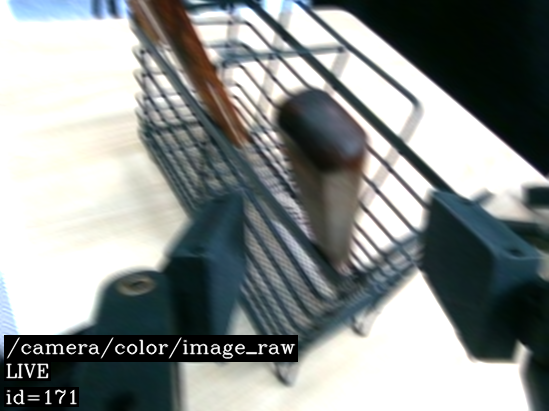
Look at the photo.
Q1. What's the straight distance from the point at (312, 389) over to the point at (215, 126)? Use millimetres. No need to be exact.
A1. 165 millimetres

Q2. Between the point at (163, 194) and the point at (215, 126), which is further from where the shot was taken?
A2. the point at (163, 194)

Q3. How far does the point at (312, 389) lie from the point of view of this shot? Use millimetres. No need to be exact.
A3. 224 millimetres

